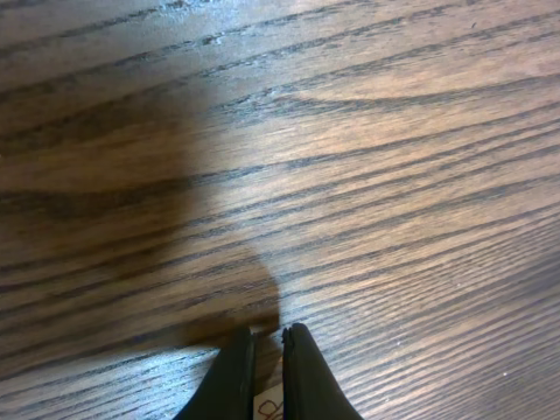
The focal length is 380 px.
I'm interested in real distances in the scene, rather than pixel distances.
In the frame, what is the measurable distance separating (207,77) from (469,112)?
0.233 ft

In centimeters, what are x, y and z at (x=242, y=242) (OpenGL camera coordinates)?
(-0.9, -0.8, -9.2)

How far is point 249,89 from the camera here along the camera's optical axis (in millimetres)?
82

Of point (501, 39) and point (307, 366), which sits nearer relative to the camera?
point (307, 366)

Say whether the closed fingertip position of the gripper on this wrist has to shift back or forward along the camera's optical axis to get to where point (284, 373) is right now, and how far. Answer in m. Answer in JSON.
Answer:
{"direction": "back", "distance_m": 0.025}

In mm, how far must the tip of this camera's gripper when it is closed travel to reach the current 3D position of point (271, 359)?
13

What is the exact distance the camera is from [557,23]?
10.5 cm

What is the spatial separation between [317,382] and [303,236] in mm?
38

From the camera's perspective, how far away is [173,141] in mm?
79

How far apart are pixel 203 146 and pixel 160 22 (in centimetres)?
2.5

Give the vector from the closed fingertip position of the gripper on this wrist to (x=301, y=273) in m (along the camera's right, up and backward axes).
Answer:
(0.011, 0.017, -0.005)

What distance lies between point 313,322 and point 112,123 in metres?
0.07

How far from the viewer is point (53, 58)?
0.222ft

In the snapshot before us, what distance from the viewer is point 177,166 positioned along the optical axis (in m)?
0.08

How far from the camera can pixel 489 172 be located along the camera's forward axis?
0.11m

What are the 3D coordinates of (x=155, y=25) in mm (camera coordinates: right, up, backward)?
(-24, 36, -72)

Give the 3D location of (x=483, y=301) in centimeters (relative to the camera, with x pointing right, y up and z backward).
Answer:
(6.8, -3.1, -12.9)

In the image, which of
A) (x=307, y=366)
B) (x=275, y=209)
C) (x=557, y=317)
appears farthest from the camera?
(x=557, y=317)

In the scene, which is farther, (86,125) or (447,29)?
(447,29)

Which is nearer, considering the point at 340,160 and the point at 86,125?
the point at 86,125

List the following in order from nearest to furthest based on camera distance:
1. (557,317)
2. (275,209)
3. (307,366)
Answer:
1. (307,366)
2. (275,209)
3. (557,317)

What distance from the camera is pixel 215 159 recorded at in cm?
8.4

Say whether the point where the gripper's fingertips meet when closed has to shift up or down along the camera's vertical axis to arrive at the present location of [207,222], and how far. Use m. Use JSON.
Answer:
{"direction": "up", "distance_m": 0.031}

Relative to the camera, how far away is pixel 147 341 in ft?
0.30

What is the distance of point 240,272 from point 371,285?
0.04 m

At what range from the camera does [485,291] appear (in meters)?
0.13
